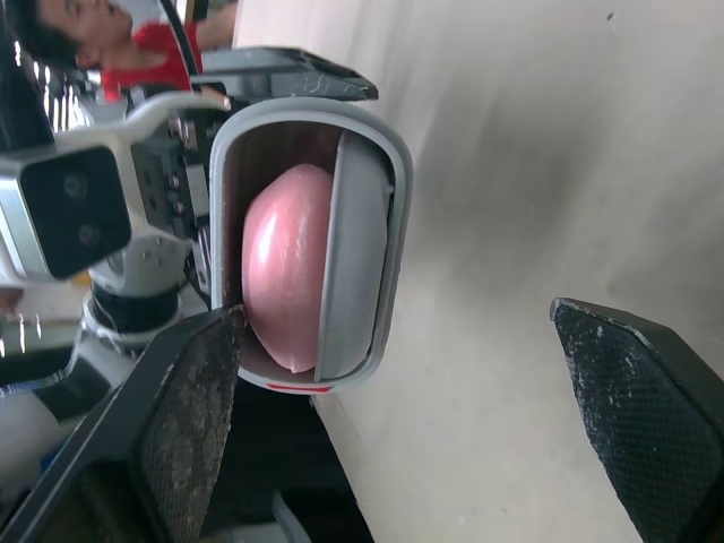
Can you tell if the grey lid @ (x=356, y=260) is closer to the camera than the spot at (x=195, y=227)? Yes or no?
Yes
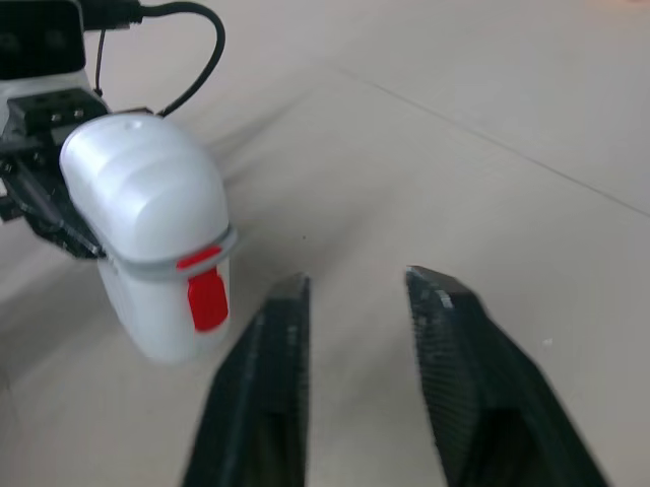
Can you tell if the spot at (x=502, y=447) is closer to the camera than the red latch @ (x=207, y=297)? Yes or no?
Yes
